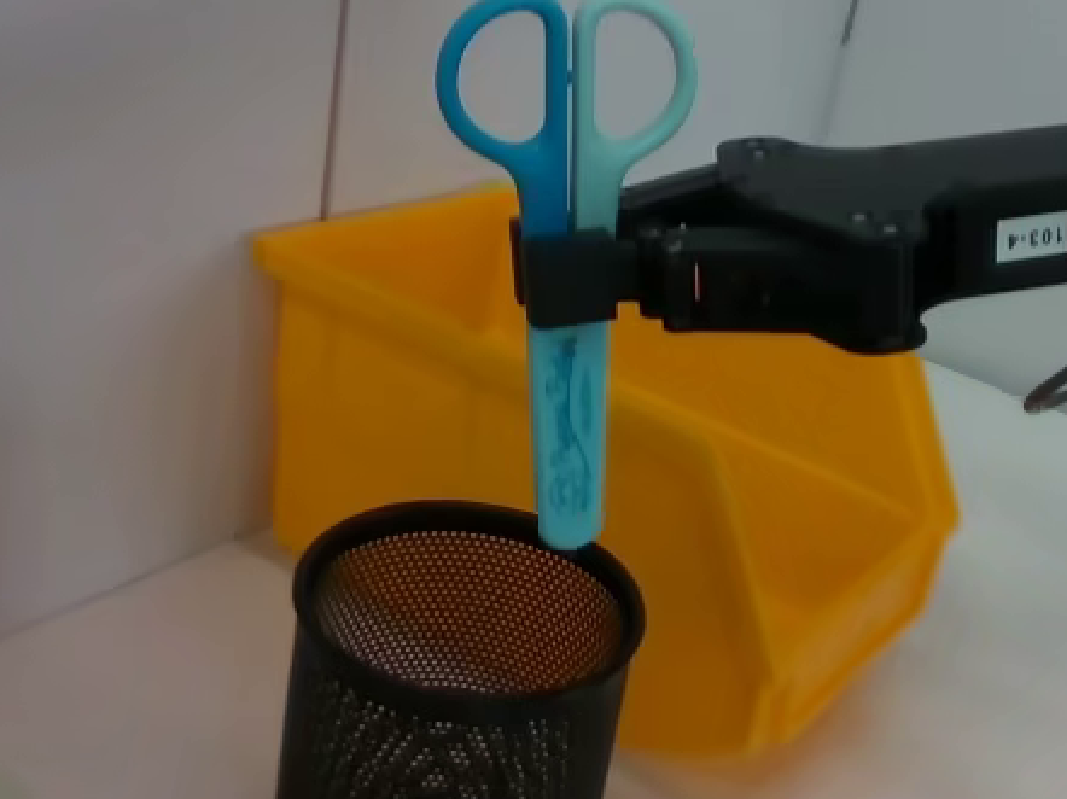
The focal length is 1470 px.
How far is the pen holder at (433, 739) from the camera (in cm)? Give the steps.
Actual size ~ 7.5 cm
Edges: (290, 693), (617, 721)
Size in pixels = sqrt((617 - 290)**2 + (721 - 693)**2) = 328 px
Depth = focal length * actual size / size in pixels = 1470 * 7.5 / 328 = 33.6 cm
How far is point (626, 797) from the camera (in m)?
0.447
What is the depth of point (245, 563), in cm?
52.3
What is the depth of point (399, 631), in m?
0.385
